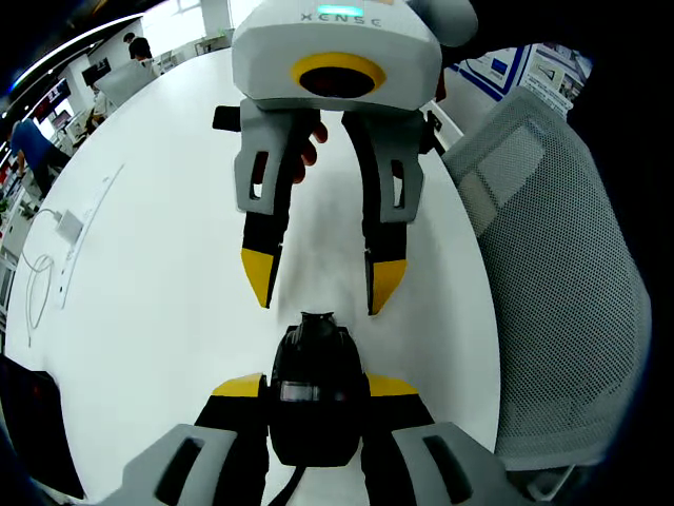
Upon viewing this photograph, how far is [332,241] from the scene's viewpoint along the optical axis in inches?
8.34

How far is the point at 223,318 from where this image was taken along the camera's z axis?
178 mm

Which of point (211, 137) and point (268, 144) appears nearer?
point (268, 144)

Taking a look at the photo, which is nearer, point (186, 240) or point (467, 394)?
point (467, 394)

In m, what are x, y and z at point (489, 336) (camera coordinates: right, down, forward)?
(0.168, 0.071, 0.175)

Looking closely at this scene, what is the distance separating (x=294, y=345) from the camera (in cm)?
10.5

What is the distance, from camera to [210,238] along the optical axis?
0.210m

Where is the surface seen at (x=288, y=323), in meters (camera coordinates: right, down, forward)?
(-0.031, 0.046, 0.179)

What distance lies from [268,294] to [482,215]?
282 mm

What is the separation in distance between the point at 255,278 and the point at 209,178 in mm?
193

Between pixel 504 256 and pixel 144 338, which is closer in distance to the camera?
pixel 144 338

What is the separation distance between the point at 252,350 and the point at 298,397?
0.100 meters

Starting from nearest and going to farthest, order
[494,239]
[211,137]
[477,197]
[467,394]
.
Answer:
1. [467,394]
2. [494,239]
3. [477,197]
4. [211,137]

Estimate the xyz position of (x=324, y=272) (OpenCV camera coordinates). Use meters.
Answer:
(0.000, 0.004, 0.198)

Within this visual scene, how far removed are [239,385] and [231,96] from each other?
0.566 metres

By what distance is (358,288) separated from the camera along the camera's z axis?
194 mm

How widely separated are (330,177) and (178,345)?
0.791 feet

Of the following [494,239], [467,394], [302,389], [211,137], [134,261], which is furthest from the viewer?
[211,137]

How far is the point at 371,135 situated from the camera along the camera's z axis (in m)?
0.095

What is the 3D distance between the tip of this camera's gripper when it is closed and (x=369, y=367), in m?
0.064

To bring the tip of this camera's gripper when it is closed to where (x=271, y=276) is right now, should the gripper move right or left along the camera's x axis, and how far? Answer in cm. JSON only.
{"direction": "left", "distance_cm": 3.9}

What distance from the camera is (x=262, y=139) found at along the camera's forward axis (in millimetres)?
101

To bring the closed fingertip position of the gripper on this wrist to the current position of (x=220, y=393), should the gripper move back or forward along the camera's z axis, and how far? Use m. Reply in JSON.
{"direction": "back", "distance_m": 0.038}

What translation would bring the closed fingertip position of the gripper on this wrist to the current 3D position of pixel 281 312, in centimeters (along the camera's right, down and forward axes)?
(-4.0, -2.1, 6.7)

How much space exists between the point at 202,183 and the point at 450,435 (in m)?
0.322

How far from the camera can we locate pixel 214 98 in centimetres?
37.8

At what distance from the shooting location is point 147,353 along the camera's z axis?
0.515ft
